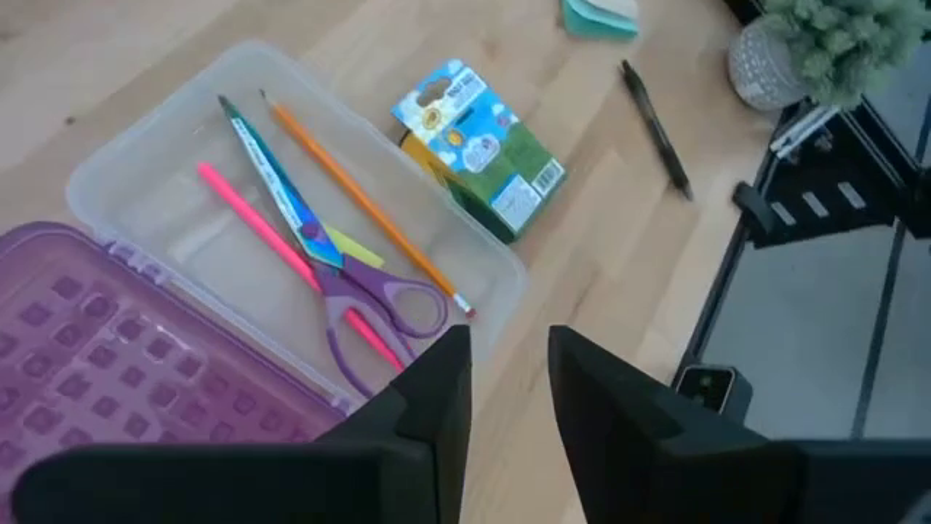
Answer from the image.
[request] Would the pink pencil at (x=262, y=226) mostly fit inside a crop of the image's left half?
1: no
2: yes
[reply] 2
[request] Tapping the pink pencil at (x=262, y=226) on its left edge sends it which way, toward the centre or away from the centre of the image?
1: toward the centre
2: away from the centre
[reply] 1
